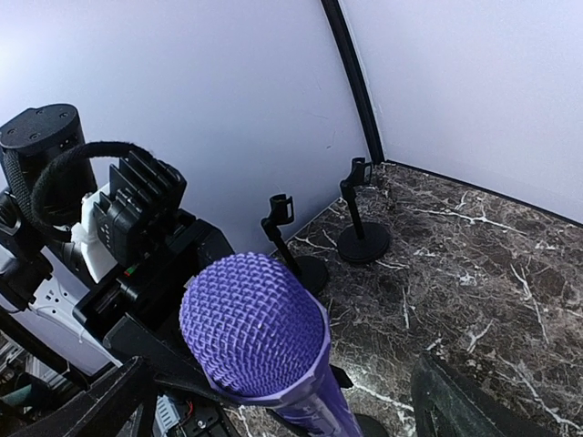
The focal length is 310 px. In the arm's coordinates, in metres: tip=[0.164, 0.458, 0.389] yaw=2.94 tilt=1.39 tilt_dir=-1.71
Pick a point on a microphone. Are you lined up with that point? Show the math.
Microphone: pixel (256, 331)
Where the gripper would land, going straight down: (284, 377)
Gap right in the image ≈ 0.001 m
Gap up in the image ≈ 0.003 m
Image right, in the arm's axes = (cos(yaw), sin(yaw)) = (cos(2.94), sin(2.94)) = (-0.980, 0.200)
Image up, in the arm's axes = (-sin(yaw), cos(yaw)) = (-0.200, -0.980)
Move = gap right · image right + gap up · image up = 0.001 · (-0.980, 0.200) + 0.003 · (-0.200, -0.980) = (-0.002, -0.003) m
Goal = tip + move = (0.164, 0.458) + (-0.002, -0.003) = (0.162, 0.455) m
Distance to move = √((-0.002)² + (-0.003)²) = 0.004 m
Lined up (within 0.02 m)? 0.004 < 0.02, so yes
